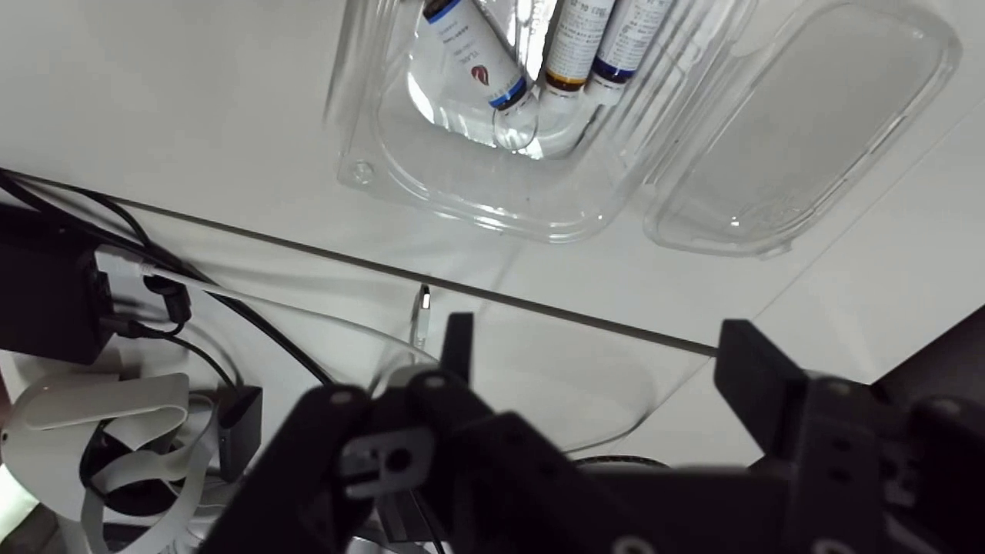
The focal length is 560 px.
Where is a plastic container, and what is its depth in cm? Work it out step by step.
Position in the image: (492, 188)
Endpoints: (341, 128), (903, 128)
Size in the image = 903 - 341 = 562 px
Physical size ≈ 35.6 cm
Distance = focal length * physical size / size in the image = 560 * 35.6 / 562 = 35.5 cm
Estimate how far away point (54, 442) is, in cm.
45.2
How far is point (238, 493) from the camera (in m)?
0.09
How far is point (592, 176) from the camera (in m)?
0.38
